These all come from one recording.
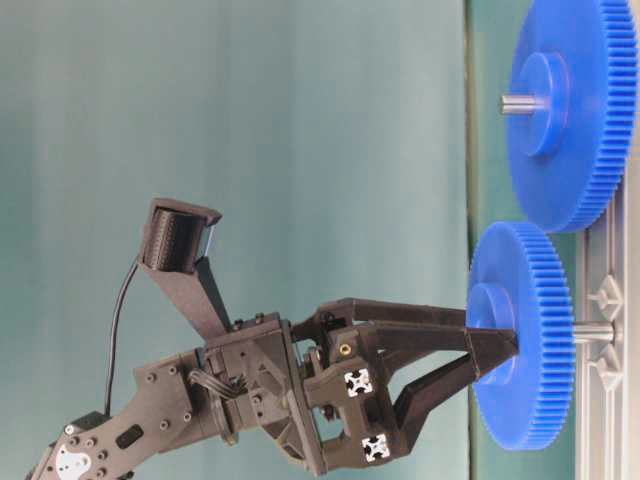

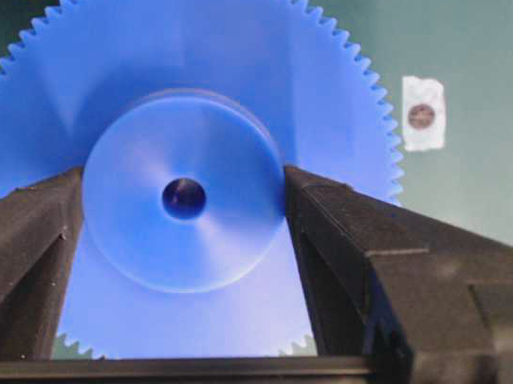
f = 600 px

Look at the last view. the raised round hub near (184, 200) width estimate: 4.8 cm.
